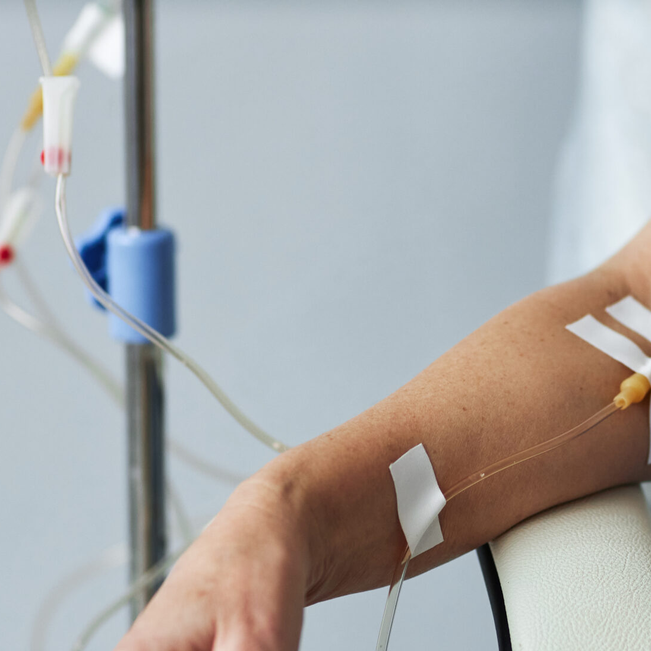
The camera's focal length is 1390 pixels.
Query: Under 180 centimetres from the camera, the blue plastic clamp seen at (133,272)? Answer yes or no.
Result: yes
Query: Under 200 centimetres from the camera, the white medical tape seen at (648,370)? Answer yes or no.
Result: yes
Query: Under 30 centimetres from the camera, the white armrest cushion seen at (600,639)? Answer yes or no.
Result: no
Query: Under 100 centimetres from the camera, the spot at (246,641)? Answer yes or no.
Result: yes
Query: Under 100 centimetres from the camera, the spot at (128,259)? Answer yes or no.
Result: yes
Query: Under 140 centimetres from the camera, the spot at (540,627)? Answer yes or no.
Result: yes
